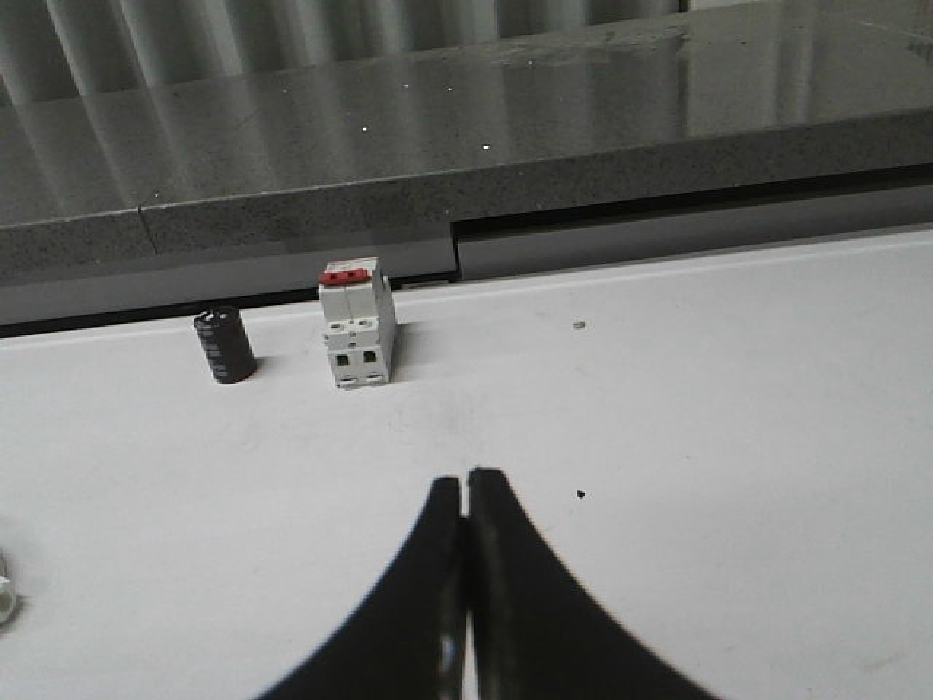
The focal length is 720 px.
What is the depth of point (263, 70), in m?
1.085
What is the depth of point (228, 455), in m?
0.426
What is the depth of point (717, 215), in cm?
56.3
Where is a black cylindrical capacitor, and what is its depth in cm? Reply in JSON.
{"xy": [219, 327], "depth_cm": 47.7}
